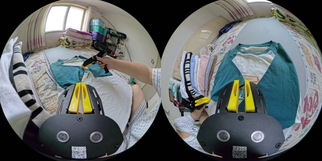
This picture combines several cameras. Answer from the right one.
The z-distance from the camera to point [274, 63] is 6.2 inches.
Relative to the camera, point [246, 45] sits at a depth of 10.2 inches.
Point [264, 45] and point [229, 54] are 9.5 inches apart.
The nearer to the camera, of point [220, 43] and point [229, 54], is point [229, 54].
The camera's distance to point [264, 45] comes out to 7.7 inches.
